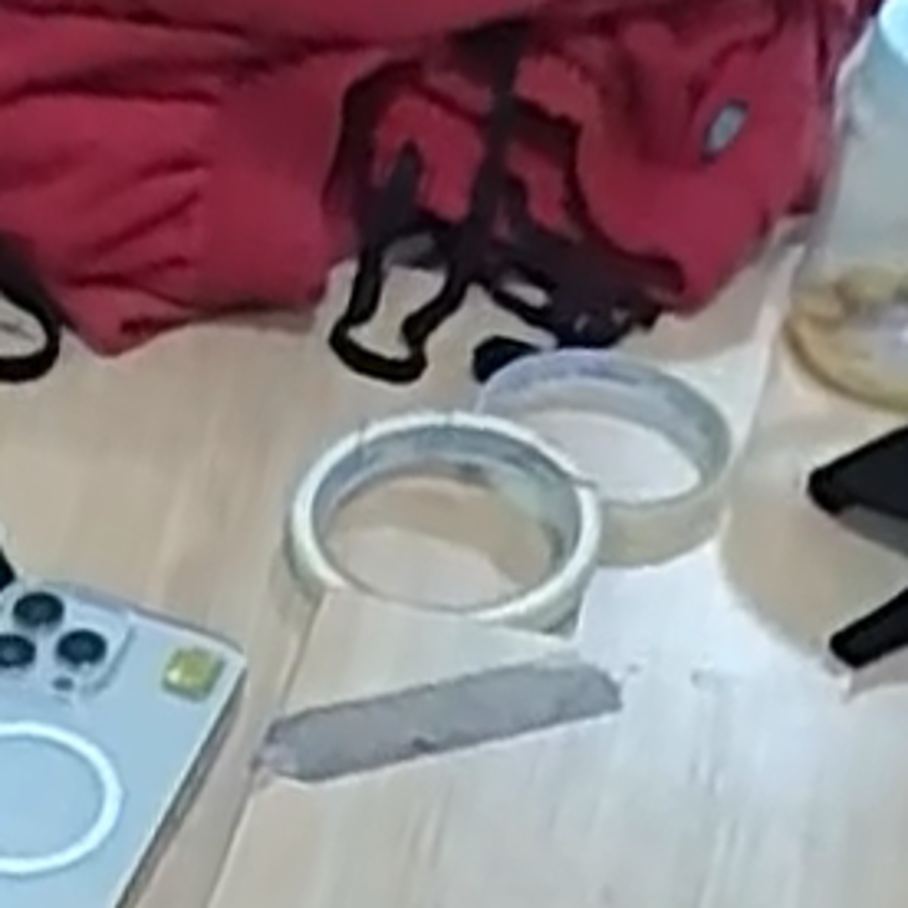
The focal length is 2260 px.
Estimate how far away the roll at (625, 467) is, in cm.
75.4
